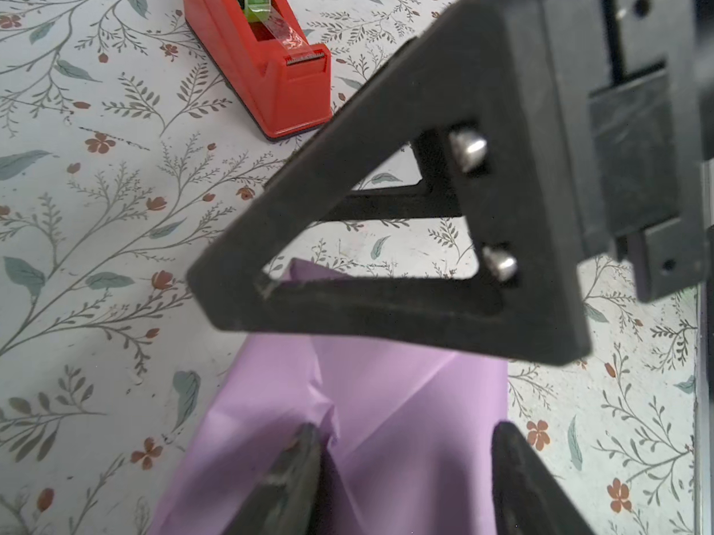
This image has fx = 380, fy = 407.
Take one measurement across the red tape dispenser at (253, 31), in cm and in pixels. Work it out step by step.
Real size: about 7.4 cm
Edge pixels: (213, 59), (290, 7)
Size in the image = sqrt((290 - 213)^2 + (59 - 7)^2) = 93 px
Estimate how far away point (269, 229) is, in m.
0.079
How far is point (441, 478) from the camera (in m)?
0.099
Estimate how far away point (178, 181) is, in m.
0.270
